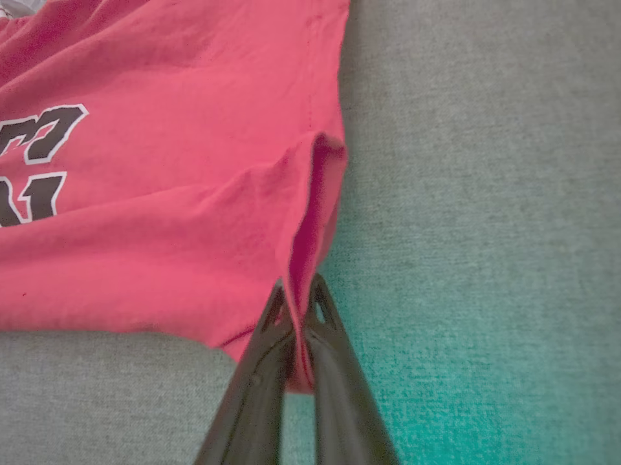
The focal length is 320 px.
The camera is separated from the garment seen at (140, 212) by 0.128 m.
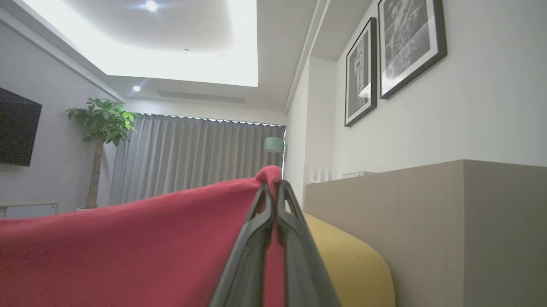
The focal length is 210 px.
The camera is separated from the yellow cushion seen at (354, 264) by 0.533 m.
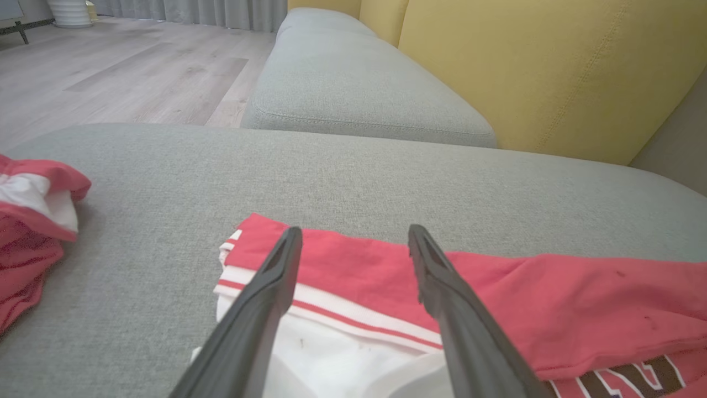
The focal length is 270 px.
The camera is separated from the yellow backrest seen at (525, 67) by 0.586 m.
